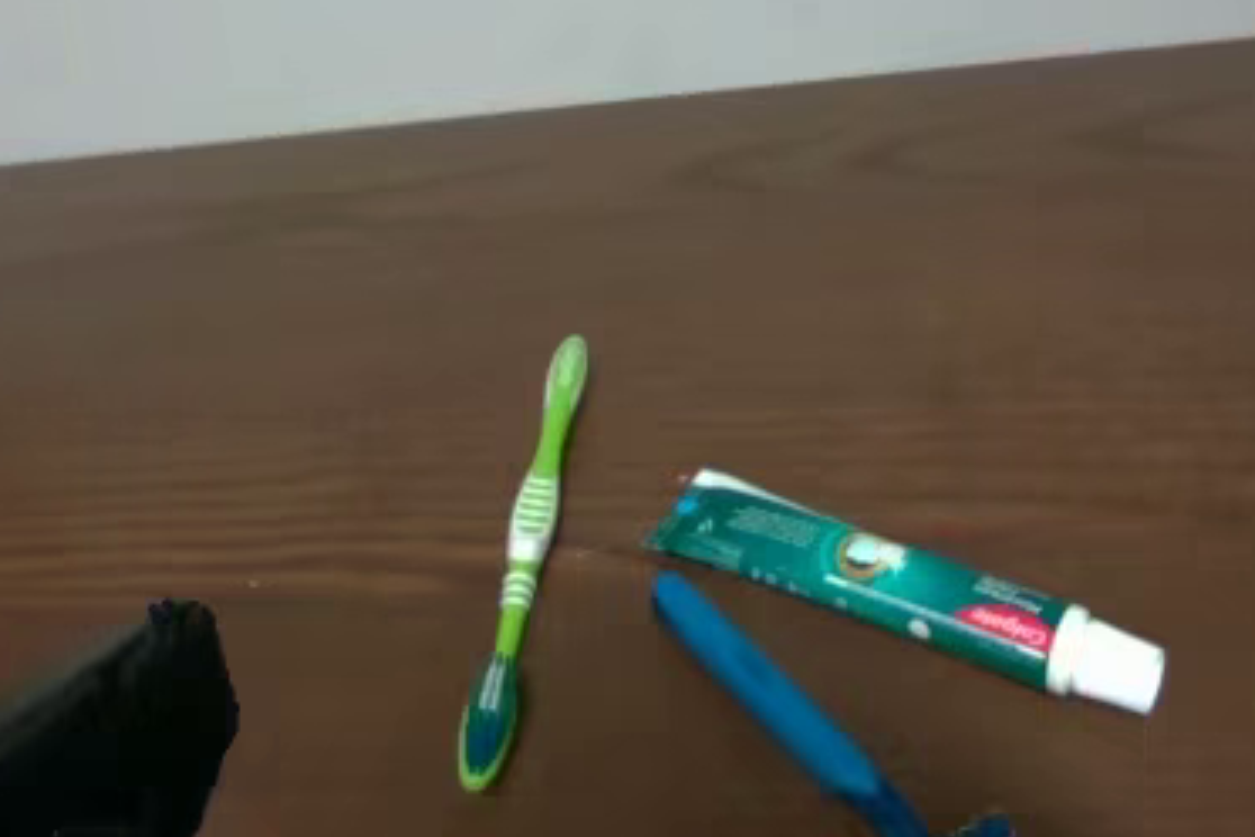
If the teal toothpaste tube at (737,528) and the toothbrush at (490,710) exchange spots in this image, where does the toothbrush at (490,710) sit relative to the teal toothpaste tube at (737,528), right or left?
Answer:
right
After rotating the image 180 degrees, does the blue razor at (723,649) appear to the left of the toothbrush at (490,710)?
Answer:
yes
